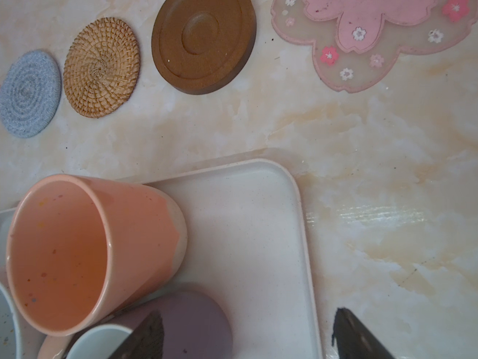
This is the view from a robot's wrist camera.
Q: Could you tell me how far to the left or right the brown coaster seen at x=205, y=28 is from the fingers? Tell me briefly.
A: 4.2 cm left or so.
Q: depth of the brown coaster seen at x=205, y=28
Tell me briefly.
A: Estimated at 23.6 cm.
Q: How far are the gripper fingertips from the tray seen at x=246, y=262? Answer in a sentence.
A: I'd put it at 11.3 cm.
